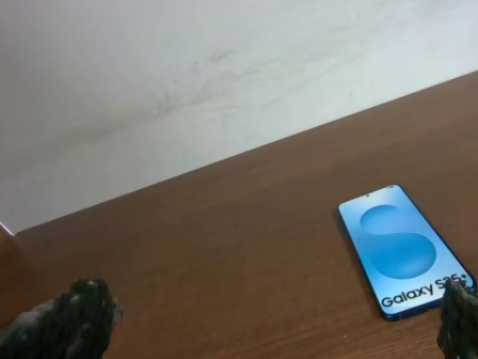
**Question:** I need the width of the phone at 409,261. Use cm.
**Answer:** It measures about 7.4 centimeters.

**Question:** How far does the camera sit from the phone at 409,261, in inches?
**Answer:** The phone at 409,261 sits about 11.8 inches away.

